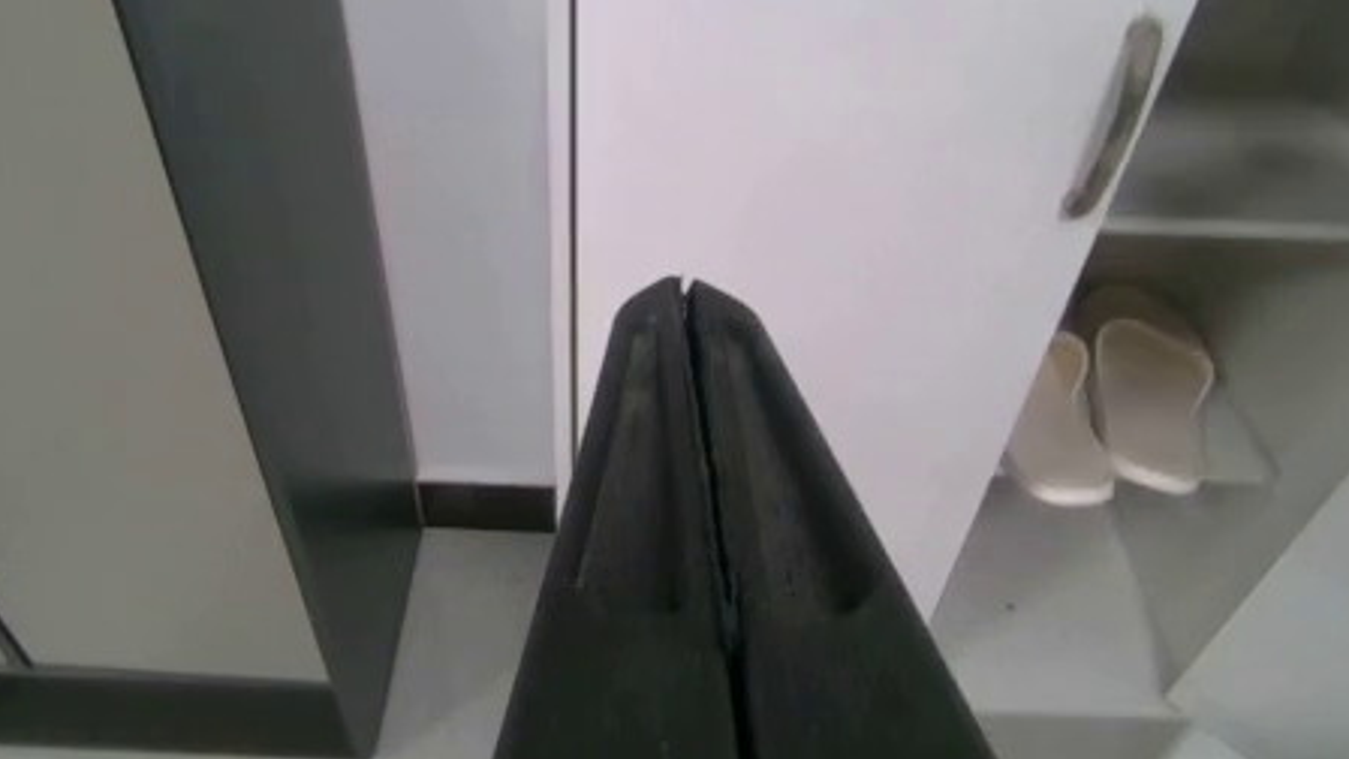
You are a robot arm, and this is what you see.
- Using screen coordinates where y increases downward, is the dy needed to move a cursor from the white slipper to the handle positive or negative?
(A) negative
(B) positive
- (A) negative
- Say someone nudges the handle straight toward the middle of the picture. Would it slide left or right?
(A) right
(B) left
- (B) left
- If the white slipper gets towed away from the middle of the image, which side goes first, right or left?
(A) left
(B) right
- (B) right
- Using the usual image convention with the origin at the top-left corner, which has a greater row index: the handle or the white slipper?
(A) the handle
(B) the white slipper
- (B) the white slipper
